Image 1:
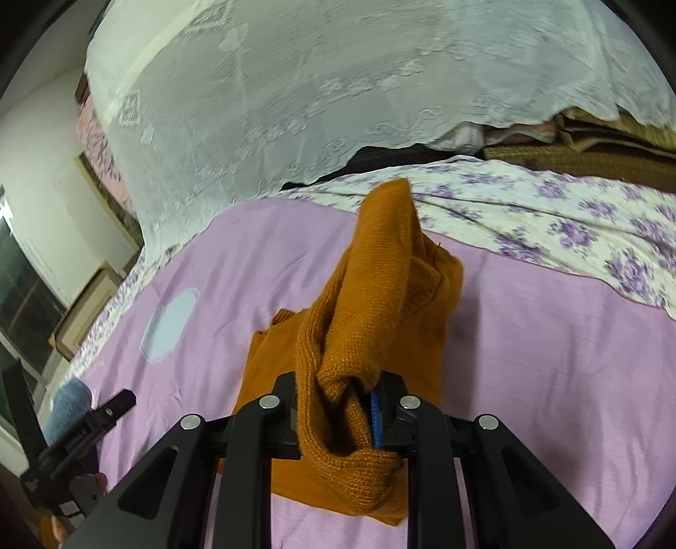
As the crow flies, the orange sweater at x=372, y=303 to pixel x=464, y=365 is 0.141 meters.
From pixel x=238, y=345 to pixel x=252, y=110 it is 0.540 meters.
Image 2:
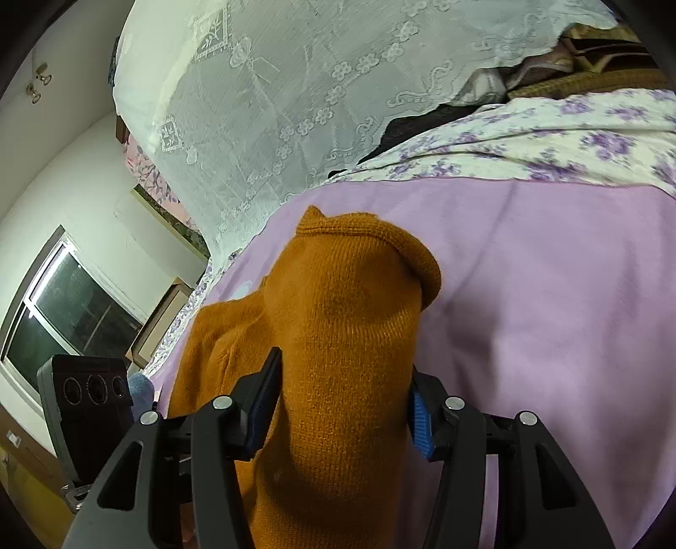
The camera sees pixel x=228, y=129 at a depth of 0.618 meters.
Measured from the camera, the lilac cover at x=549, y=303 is 0.115 meters away.
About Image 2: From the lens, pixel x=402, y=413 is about 0.090 meters away.
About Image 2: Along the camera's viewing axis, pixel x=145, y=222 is 1.381 meters out.
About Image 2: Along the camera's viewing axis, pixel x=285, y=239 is 0.535 meters out.
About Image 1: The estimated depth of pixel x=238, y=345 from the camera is 0.306 meters.
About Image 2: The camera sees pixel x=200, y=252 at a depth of 1.657 meters.
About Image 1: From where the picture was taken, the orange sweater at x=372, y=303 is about 0.102 meters away.
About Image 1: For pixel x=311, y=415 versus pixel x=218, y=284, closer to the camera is pixel x=311, y=415.
